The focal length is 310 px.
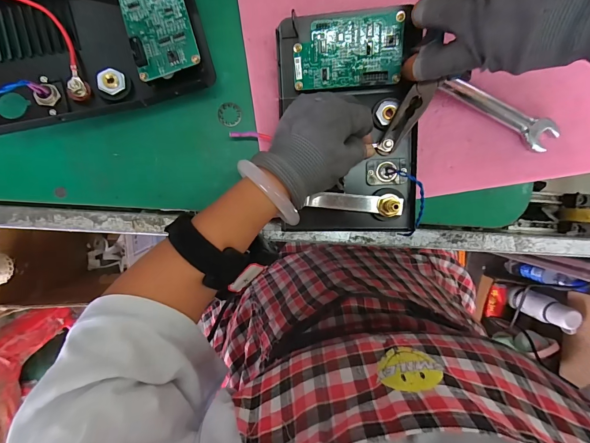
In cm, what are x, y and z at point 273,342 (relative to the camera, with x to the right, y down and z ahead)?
(-2.3, 12.8, 31.8)

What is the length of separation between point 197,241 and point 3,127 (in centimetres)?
19.6

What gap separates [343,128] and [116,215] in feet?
0.79

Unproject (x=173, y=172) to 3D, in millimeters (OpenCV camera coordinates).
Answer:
(-126, -50, 311)

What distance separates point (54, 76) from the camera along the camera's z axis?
259mm

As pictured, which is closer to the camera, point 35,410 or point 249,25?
point 35,410

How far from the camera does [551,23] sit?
201 mm

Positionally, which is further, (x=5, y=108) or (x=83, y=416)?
(x=5, y=108)

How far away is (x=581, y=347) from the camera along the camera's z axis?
3.019ft

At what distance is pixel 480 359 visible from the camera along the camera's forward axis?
0.643ft

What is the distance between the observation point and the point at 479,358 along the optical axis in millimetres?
197

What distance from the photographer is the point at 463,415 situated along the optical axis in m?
0.15

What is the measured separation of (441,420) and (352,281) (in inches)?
7.66

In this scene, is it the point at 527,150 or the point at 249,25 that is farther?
the point at 527,150

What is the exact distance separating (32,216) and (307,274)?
29.8 cm

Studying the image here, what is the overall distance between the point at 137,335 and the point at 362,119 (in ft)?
0.77

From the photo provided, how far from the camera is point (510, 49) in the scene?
0.21m

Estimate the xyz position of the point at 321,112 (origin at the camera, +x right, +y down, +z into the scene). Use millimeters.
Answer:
(20, -84, 239)

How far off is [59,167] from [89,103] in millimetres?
73

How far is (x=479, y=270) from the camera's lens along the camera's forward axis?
106.2 centimetres

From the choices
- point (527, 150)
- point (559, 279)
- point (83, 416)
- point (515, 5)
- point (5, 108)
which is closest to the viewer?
point (83, 416)

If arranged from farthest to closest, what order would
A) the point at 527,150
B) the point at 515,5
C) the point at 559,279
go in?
1. the point at 559,279
2. the point at 527,150
3. the point at 515,5

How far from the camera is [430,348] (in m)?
0.20
